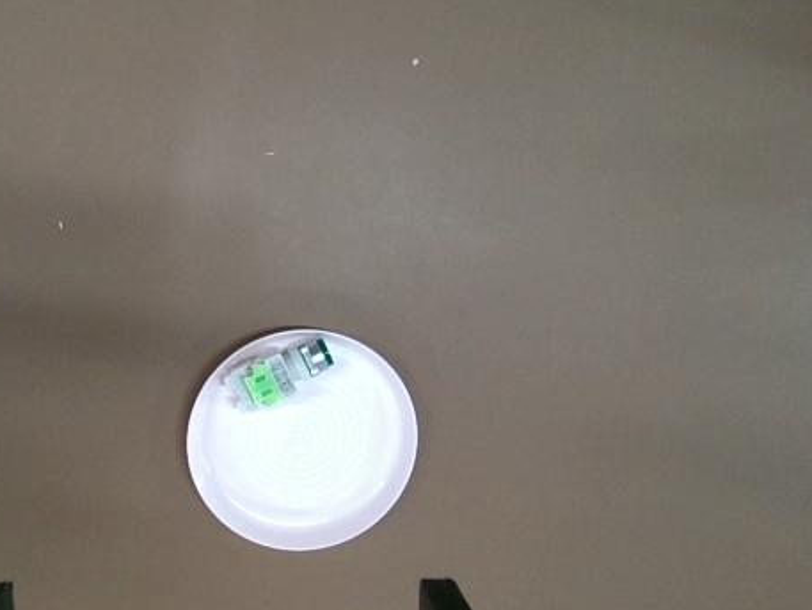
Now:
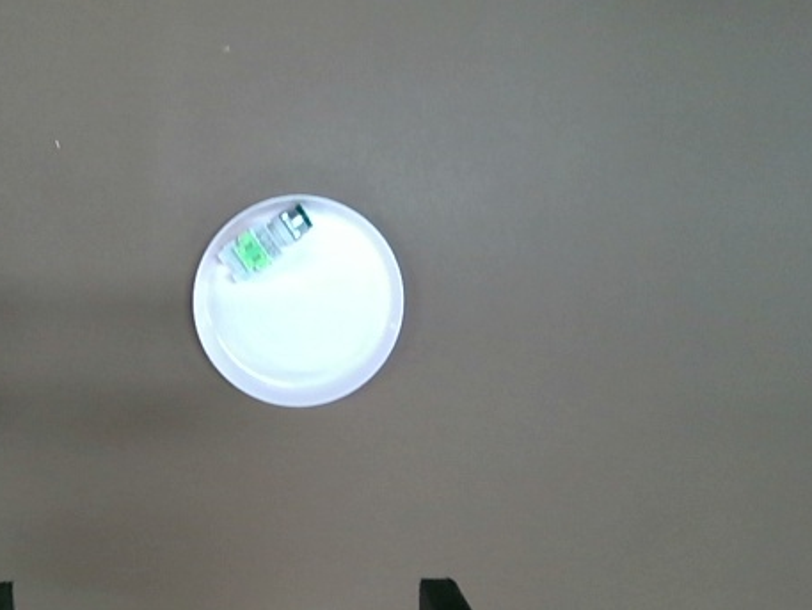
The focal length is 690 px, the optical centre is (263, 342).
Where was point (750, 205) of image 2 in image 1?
[776, 404]
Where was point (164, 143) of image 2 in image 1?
[182, 244]
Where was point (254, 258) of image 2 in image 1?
[265, 392]
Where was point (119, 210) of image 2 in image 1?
[120, 309]
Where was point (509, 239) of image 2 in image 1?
[533, 402]
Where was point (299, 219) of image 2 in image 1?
[319, 356]
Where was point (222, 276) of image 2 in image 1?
[226, 400]
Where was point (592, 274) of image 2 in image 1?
[609, 450]
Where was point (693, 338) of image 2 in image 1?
[694, 526]
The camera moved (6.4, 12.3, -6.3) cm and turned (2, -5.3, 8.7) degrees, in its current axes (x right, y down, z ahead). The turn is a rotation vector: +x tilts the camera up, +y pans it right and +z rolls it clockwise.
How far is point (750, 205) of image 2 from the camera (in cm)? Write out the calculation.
Match in image 1: (776, 404)
Lens distortion: small
Corrected for the turn = (776, 404) rotated by (-2, 5.3, -8.7) degrees = (890, 344)
Disparity in x = 890 - 750 = 140 px
Pixels from centre = 890 - 263 = 627 px
Depth = (focal length * move right - pixels from centre * move ahead) / disparity = (690 * 6.4 - 627 * (-6.3)) / 140 = (4416 - (-3950.1)) / 140 = 8366.1 / 140 = 59.8 cm
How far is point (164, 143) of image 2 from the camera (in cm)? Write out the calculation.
Match in image 1: (182, 244)
Lens distortion: small
Corrected for the turn = (182, 244) rotated by (-2, 5.3, -8.7) degrees = (234, 277)
Disparity in y = 277 - 143 = 134 px
Pixels from centre = 277 - 342 = -65 px
Depth = (focal length * move down - pixels from centre * move ahead) / disparity = (690 * 12.3 - (-65) * (-6.3)) / 134 = (8487 - 409.5) / 134 = 8077.5 / 134 = 60.3 cm
